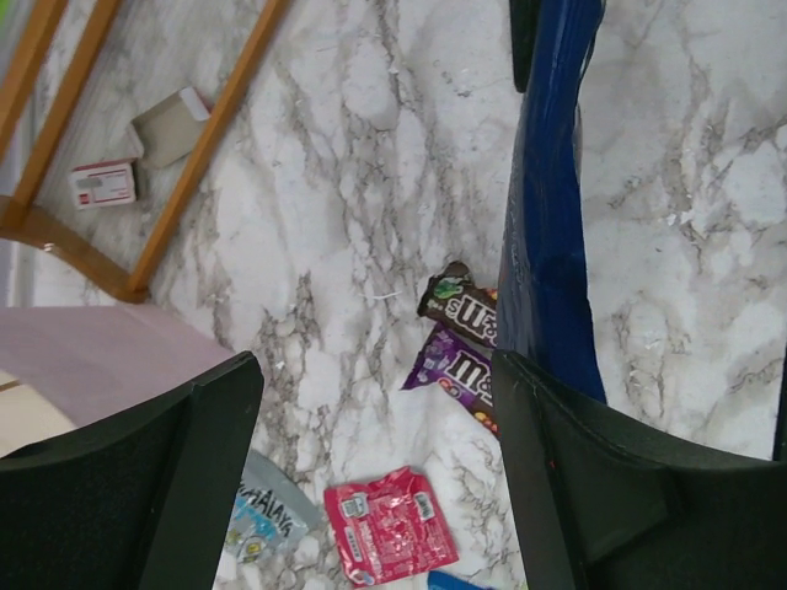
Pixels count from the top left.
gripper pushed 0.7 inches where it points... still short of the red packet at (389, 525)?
Yes

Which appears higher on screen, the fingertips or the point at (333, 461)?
The fingertips

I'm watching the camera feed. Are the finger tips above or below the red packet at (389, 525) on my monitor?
Above

